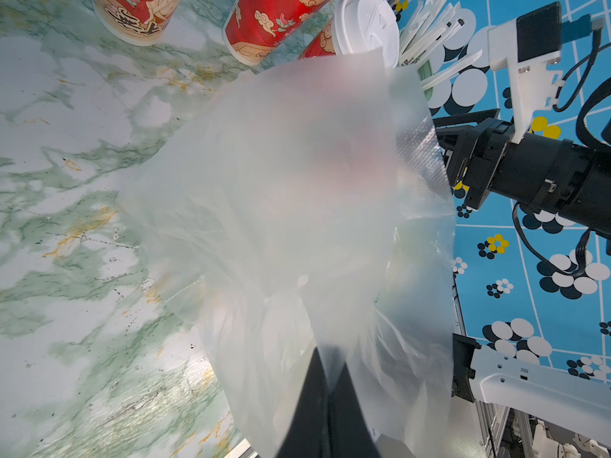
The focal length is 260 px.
camera range to the spot at (136, 103) (millimetres) = 271
range to the spot at (24, 40) (millimetres) = 224
distant one of the spot at (38, 362), the spot at (212, 54) = spot at (212, 54)
